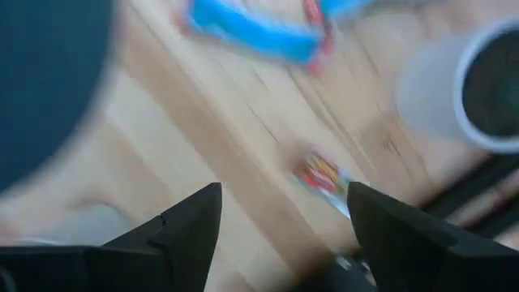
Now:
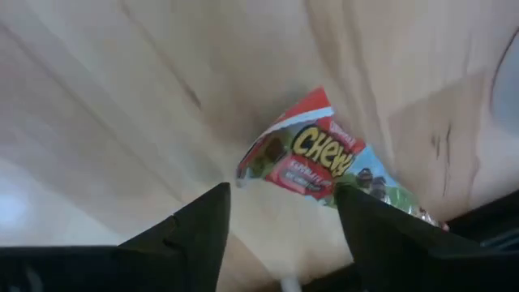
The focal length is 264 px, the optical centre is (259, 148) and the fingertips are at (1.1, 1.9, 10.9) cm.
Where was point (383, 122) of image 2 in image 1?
[352, 137]
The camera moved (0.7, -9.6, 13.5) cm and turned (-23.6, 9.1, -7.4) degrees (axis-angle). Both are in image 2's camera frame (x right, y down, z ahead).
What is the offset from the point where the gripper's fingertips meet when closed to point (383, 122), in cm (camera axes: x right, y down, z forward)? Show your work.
Same point in image 1: (352, 137)
Lens distortion: small
With the camera's turn undone = (352, 137) rotated by (23.6, -9.1, 7.4) degrees = (321, 33)
Shift in y = 33 - 122 = -89 px
Pixels from centre = 33 - 148 = -115 px
Depth = (focal length * move down - pixels from centre * move ahead) / shift = (264 * (-9.6) - (-115) * 13.5) / (-89) = (-2534.4 - (-1552.5)) / (-89) = -981.9 / (-89) = 11.0 cm
Right of the camera = (x - centre x) * depth / focal length = (383 - 259) * 11.0 / 264 = 5.2 cm
Down from the camera = (y - centre y) * depth / focal length = (122 - 148) * 11.0 / 264 = -1.1 cm
From the fingertips = (right, down, depth) - fingertips = (5.2, -1.1, 11.0) - (1.1, 1.9, 10.9) = (4.1, -3.0, 0.1) cm
Between the fingers? no
